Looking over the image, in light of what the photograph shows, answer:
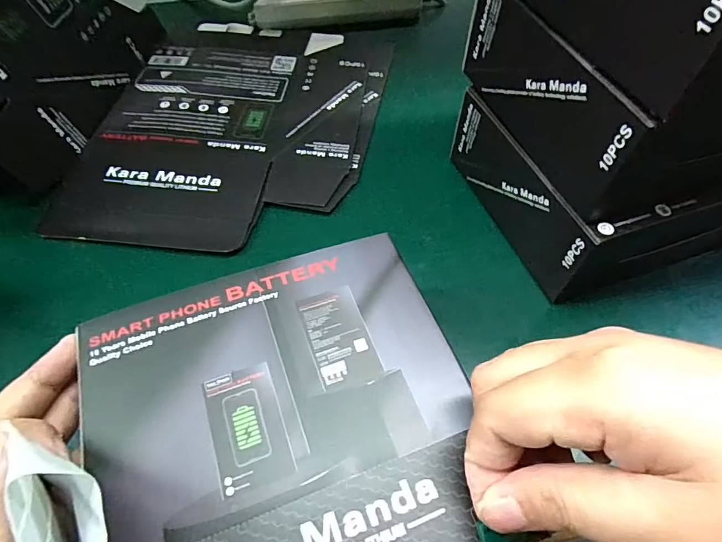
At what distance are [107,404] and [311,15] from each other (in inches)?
17.50

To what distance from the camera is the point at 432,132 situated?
0.397 meters

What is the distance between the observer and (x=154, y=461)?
0.565 feet

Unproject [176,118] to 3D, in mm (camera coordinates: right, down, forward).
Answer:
(-165, -136, 392)

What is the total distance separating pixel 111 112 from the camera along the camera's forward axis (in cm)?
39.9

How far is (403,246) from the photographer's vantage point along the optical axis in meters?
0.321

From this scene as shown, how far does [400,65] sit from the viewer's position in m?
0.457

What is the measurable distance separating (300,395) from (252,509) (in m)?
0.045

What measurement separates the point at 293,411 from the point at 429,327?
7.4cm

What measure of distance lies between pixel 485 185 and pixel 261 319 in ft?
0.686

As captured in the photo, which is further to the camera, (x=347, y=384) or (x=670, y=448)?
(x=347, y=384)

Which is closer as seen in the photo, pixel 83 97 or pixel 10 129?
pixel 10 129

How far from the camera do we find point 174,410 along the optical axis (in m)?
0.184

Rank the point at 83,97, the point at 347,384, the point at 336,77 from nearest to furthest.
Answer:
the point at 347,384
the point at 83,97
the point at 336,77

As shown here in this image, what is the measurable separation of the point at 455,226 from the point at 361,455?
209 millimetres

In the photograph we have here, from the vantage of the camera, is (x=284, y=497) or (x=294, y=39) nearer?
(x=284, y=497)

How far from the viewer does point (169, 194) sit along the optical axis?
342 mm

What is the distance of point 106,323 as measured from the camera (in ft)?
0.666

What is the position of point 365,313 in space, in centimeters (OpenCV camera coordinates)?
(0.2, 2.1, 20.9)

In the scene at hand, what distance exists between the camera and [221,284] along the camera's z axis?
216mm

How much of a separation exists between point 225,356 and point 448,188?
0.785 feet

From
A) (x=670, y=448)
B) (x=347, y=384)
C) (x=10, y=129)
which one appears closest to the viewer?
(x=670, y=448)

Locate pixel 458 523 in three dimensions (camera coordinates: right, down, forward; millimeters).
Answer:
(36, 93, 161)
